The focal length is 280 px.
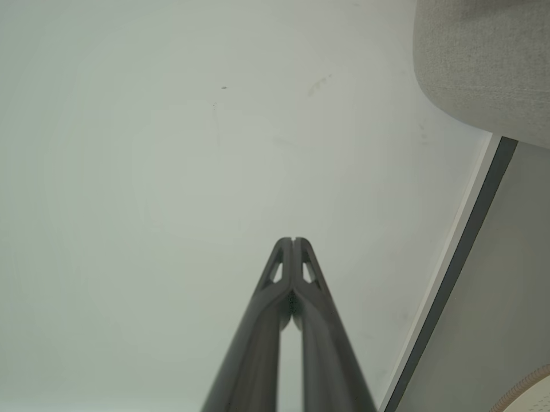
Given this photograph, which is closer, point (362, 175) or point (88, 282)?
point (362, 175)

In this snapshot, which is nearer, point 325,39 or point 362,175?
point 325,39

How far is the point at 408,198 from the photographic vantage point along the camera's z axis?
0.603m

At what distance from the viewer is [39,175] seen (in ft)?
1.901

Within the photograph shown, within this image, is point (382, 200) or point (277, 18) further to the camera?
point (382, 200)

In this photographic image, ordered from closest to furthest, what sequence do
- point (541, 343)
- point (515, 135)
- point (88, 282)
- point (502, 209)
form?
point (515, 135)
point (541, 343)
point (502, 209)
point (88, 282)

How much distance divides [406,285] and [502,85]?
0.591 meters

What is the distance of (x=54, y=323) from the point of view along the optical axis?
730mm

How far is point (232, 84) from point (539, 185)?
24.28 inches

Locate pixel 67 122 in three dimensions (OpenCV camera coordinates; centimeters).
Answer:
(-38.8, -15.5, 54.3)

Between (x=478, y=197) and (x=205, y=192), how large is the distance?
1.974ft

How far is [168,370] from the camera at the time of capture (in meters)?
0.809

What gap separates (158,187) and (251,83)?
0.927 ft

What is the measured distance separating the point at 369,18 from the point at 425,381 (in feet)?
3.088

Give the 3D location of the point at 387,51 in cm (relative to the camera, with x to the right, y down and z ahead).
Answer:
(19.9, -27.8, 49.9)

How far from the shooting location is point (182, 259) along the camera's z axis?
26.04 inches

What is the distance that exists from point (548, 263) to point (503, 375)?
25.7 cm

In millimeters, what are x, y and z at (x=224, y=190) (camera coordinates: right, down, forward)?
(-108, -33, 597)

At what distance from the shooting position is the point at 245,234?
2.088 ft

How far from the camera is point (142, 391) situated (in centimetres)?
84.4

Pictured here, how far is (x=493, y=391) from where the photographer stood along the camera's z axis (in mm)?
518

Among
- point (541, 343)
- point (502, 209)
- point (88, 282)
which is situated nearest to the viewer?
point (541, 343)

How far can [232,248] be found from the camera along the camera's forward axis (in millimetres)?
650
